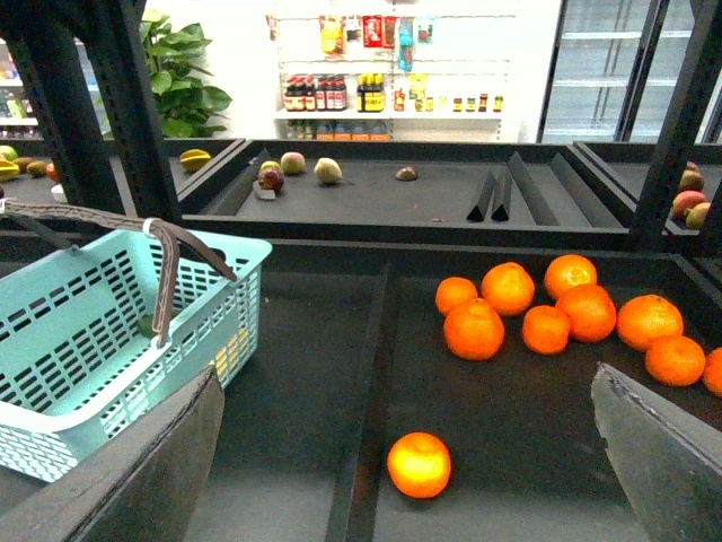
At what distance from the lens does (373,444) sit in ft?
1.822

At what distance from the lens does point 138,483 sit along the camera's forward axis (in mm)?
69

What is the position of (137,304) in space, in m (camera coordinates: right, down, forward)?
(-0.384, 0.048, 0.765)

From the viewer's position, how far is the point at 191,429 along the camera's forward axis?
8.4cm

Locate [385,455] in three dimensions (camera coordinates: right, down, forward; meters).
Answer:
(0.031, 0.230, 0.574)

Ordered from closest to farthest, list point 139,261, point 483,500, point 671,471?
1. point 671,471
2. point 483,500
3. point 139,261

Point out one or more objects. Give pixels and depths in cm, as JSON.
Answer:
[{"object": "lone orange", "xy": [417, 463], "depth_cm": 51.0}, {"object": "basket", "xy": [68, 340], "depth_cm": 65.4}]

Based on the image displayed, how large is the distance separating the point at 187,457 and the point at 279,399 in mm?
599

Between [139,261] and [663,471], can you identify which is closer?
[663,471]

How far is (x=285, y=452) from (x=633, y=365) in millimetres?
545

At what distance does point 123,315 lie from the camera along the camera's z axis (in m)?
0.740

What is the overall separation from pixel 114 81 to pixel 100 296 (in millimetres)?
402

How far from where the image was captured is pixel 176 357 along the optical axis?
0.502 metres

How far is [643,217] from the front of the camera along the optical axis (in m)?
0.885

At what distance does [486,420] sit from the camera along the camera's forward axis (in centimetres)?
62.0

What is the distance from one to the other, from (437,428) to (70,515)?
59.8cm

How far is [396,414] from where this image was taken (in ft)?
2.080

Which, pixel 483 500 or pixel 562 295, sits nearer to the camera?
pixel 483 500
